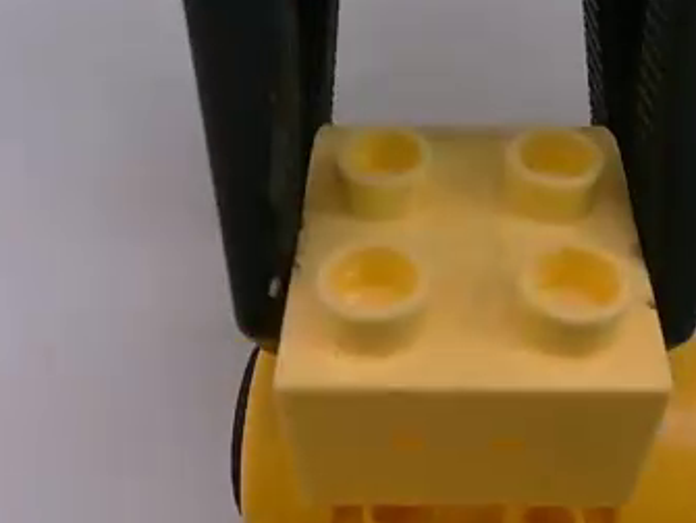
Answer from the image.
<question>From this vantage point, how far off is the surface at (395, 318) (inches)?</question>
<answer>The surface at (395, 318) sits about 2.7in away.</answer>
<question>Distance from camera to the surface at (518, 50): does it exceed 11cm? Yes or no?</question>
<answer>yes</answer>
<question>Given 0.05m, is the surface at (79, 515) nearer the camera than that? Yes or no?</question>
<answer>no</answer>
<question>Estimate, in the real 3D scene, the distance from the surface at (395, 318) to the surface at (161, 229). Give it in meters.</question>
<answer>I'd say 0.106m.</answer>
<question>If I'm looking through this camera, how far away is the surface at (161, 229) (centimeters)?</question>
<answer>16.7cm or so.</answer>
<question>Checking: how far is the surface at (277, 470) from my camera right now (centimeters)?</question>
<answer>About 9.2cm from the camera.</answer>
